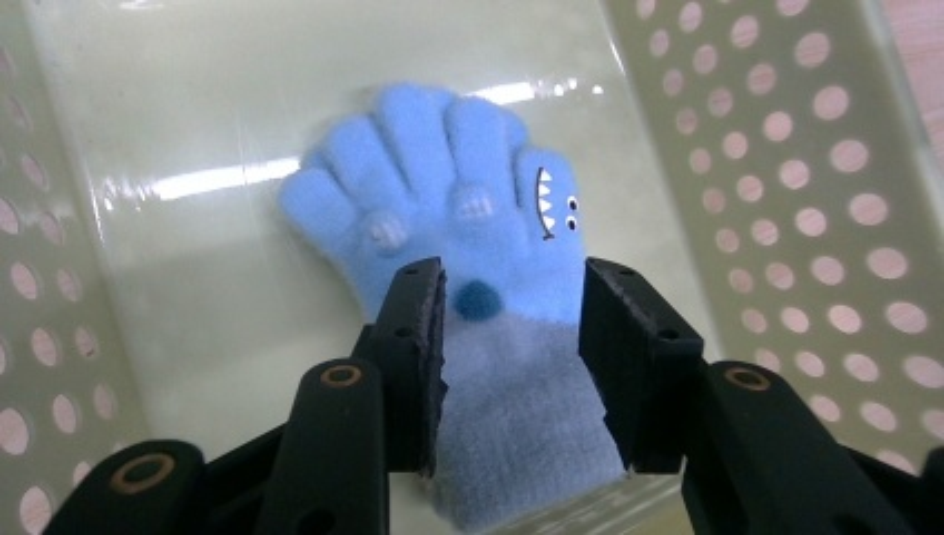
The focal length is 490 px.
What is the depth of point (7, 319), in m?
0.10
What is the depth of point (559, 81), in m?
0.19
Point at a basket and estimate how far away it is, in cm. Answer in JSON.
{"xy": [722, 108], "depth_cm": 15.9}
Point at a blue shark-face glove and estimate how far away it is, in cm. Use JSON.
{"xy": [424, 183], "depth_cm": 14.9}
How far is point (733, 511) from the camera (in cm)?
6.0
